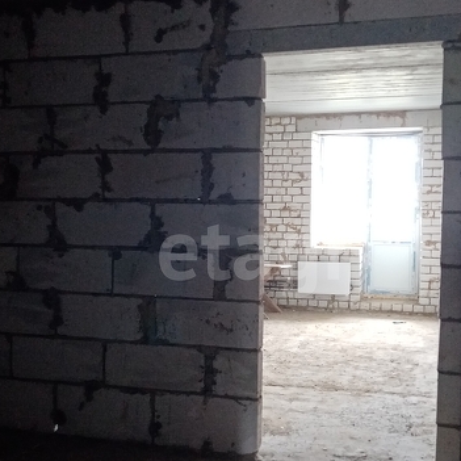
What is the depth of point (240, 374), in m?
3.401
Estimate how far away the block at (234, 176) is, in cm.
339.4
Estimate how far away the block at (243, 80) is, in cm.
336.1
